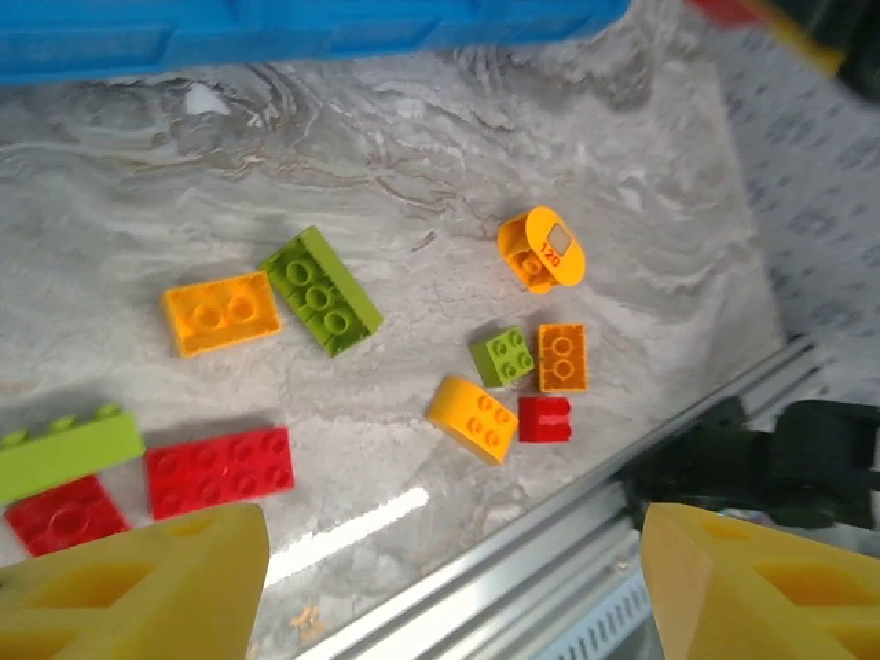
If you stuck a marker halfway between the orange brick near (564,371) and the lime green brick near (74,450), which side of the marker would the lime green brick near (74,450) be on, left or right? Left
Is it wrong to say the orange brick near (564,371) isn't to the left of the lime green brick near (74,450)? No
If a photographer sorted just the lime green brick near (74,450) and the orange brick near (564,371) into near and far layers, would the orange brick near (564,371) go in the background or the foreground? The background
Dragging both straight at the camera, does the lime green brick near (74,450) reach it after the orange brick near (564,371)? No
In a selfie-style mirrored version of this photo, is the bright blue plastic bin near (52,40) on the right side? Yes
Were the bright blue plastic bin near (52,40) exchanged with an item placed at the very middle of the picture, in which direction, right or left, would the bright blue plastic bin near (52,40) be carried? Right
